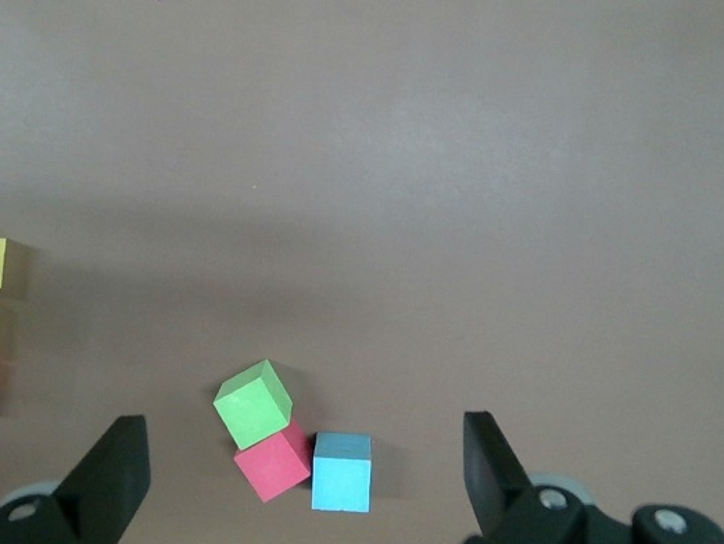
**Question:** in my own camera frame should I move up or down so I'm pointing straight at the pink block located at (276, 464)
**Answer:** I'd say down.

**Question:** Determine the left-right offset of the pink block located at (276, 464) from the fingertips. I need it in cm.
**Answer:** For the pink block located at (276, 464): 5.6 cm to the left.

**Question:** how far till the fingertips are even with the pink block located at (276, 464)
I need it in cm.
**Answer:** The pink block located at (276, 464) is 37.7 cm ahead.

